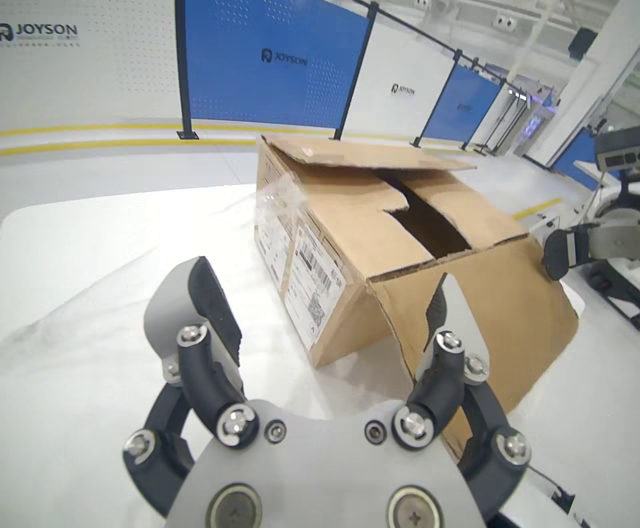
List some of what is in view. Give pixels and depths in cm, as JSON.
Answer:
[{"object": "box", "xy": [450, 210], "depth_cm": 30.5}]

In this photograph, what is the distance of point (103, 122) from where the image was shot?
1529 millimetres

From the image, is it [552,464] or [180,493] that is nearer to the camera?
[180,493]

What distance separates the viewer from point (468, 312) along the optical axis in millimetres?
101

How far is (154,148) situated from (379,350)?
202.8cm

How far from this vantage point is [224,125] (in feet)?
6.497

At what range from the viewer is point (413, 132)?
10.328 ft

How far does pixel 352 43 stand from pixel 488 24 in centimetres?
391.1

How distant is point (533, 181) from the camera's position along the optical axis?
380.2cm

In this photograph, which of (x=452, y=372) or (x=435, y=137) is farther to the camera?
(x=435, y=137)

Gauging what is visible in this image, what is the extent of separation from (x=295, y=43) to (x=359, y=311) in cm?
239.1

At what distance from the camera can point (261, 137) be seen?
284 millimetres

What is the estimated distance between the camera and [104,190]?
121.4 cm

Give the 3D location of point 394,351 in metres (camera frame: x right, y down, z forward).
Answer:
(0.093, 0.117, 0.319)

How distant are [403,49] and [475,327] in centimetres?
310.5

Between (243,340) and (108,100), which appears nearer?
(243,340)

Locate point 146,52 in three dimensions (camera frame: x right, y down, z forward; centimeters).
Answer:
(-113.0, -133.8, 138.0)

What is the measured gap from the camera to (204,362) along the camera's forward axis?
6.8 cm
